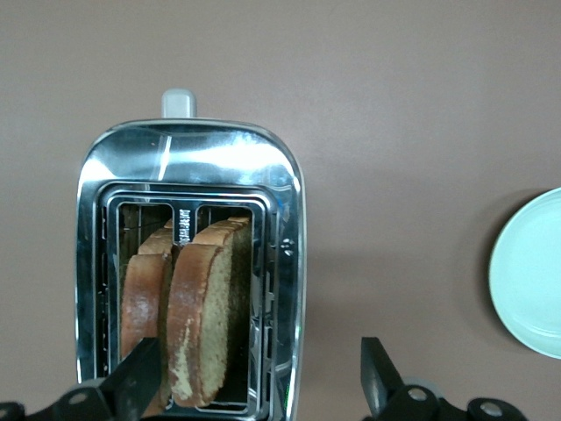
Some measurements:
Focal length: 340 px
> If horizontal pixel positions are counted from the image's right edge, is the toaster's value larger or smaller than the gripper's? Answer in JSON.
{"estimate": "larger"}
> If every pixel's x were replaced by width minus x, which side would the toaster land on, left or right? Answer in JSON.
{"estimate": "right"}
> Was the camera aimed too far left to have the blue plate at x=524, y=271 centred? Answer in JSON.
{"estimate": "yes"}
